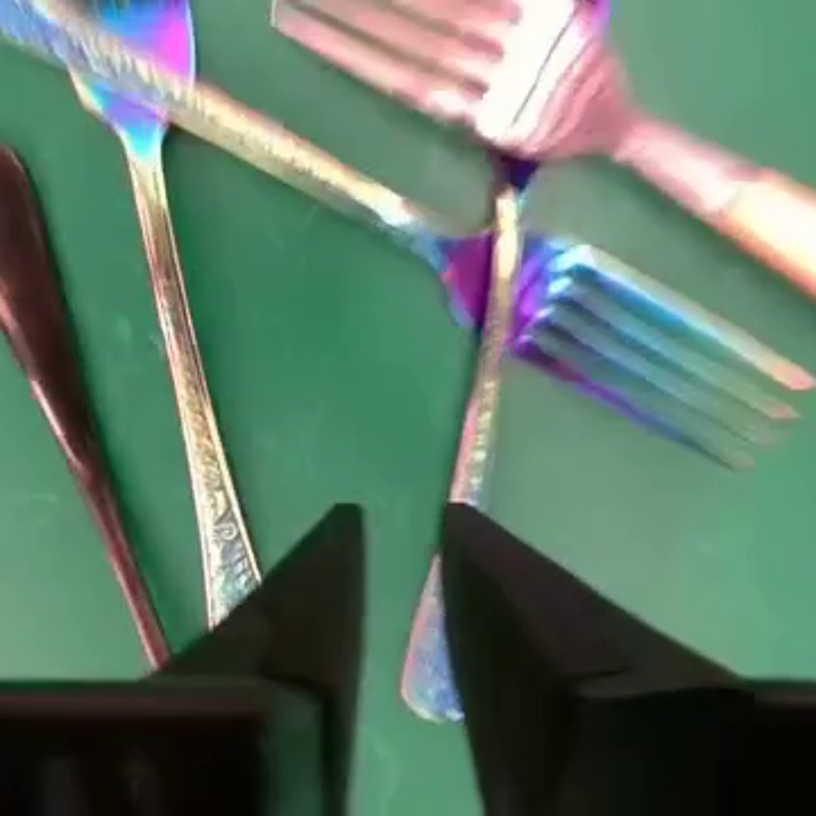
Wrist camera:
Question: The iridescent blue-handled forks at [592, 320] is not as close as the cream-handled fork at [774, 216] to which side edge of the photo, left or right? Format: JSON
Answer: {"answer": "right"}

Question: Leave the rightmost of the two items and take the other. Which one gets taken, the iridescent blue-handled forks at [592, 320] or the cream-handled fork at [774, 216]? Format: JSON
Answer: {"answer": "the iridescent blue-handled forks"}

